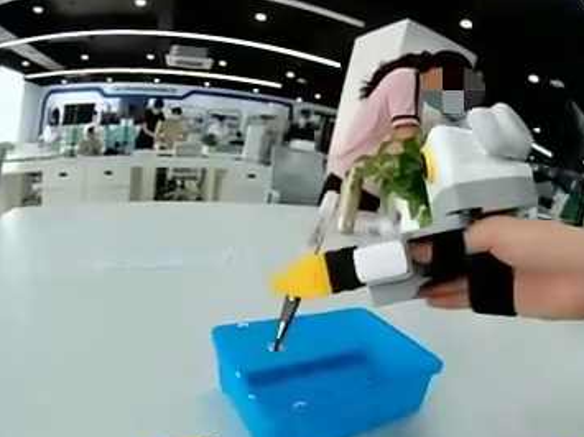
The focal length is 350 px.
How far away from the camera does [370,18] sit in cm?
322.0

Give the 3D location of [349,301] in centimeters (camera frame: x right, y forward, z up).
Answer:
(8.3, 48.9, -12.1)

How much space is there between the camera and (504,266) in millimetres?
183

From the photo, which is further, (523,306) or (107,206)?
(107,206)

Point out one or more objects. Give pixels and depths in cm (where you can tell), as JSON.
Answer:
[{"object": "white desk", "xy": [38, 362]}, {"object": "tweezers", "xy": [285, 324]}, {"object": "blue container", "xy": [349, 416], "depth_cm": 21.5}]

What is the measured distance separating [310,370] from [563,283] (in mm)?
240

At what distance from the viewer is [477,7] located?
7.567ft

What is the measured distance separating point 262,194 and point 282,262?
81.68 inches

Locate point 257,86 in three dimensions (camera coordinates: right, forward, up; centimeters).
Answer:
(-62.1, 509.5, 203.1)

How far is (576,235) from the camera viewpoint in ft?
0.467

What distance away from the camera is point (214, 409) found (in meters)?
0.251

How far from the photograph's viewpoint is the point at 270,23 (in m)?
3.880

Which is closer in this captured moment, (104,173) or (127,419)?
(127,419)

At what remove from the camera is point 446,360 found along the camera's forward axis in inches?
13.65

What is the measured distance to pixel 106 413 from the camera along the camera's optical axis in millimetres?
226

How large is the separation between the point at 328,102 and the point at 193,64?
7.208 ft

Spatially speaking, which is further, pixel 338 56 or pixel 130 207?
pixel 338 56

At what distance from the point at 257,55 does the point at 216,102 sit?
3.054ft
